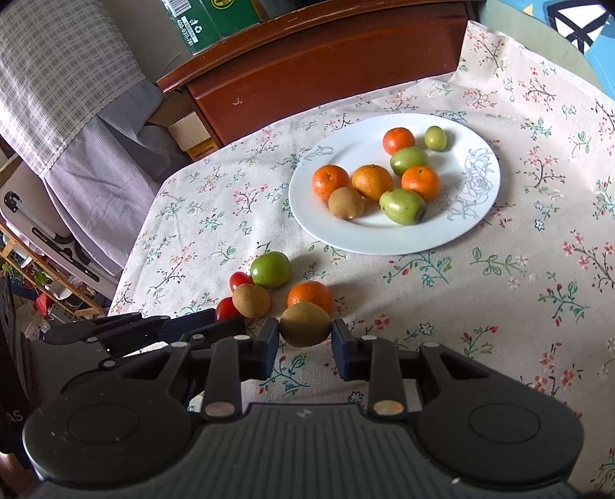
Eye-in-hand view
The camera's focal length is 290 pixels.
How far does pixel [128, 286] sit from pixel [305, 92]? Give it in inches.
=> About 14.3 inches apart.
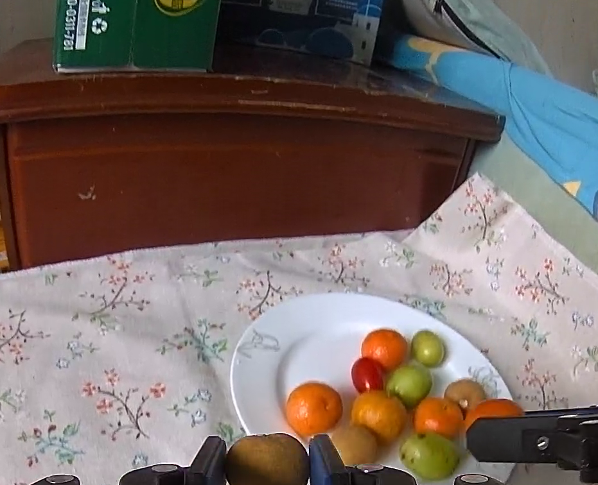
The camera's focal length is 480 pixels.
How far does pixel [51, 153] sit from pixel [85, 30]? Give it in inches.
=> About 3.8 inches apart.
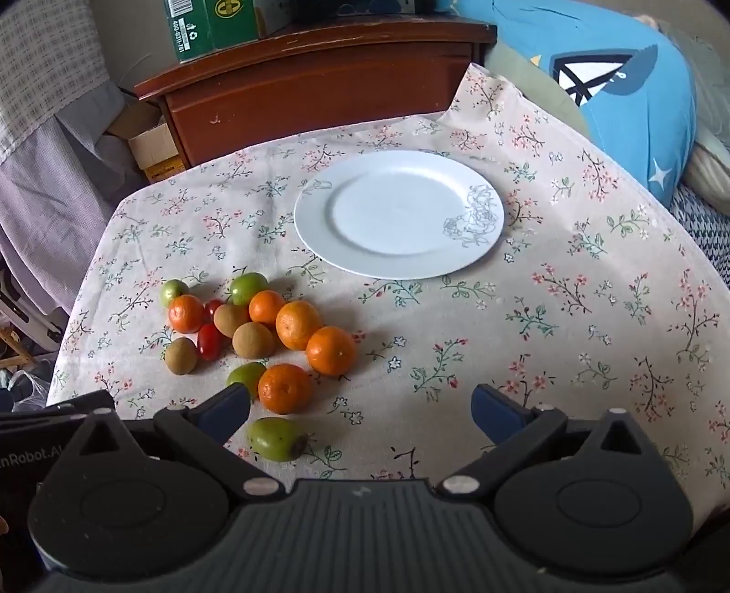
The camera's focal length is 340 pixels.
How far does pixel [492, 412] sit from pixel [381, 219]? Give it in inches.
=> About 9.6 inches apart.
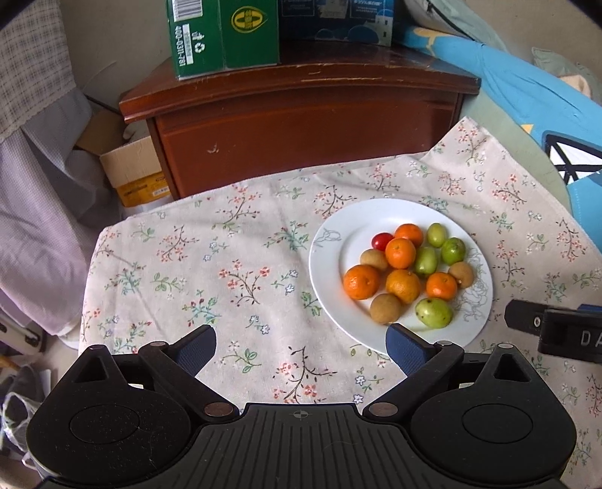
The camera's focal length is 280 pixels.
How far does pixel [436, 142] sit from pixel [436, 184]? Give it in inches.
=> About 3.4 inches apart.
